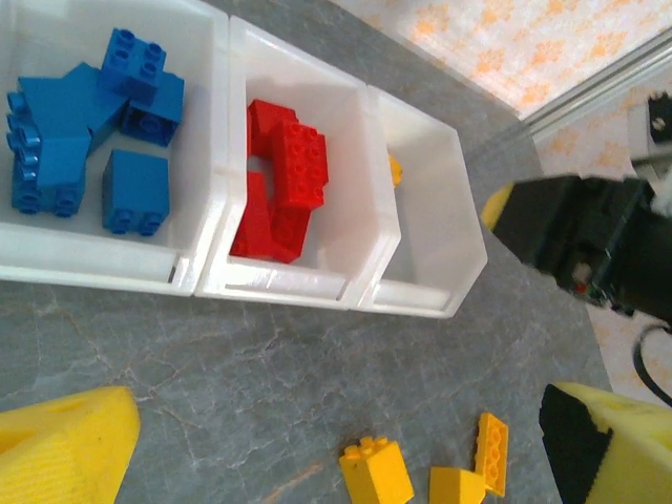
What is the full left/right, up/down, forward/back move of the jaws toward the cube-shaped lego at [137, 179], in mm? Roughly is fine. Should be 117 millimetres to the left, 6 millimetres up and 165 millimetres forward.
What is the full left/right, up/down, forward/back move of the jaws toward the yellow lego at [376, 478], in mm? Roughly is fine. Should be 27 millimetres to the right, 182 millimetres down and 112 millimetres forward.
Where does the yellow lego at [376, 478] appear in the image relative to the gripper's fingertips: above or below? In the image, the yellow lego at [376, 478] is below the gripper's fingertips.
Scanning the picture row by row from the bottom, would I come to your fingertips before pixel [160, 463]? No.
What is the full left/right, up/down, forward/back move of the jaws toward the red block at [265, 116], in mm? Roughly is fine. Should be 56 millimetres to the left, 28 millimetres up and 265 millimetres forward.
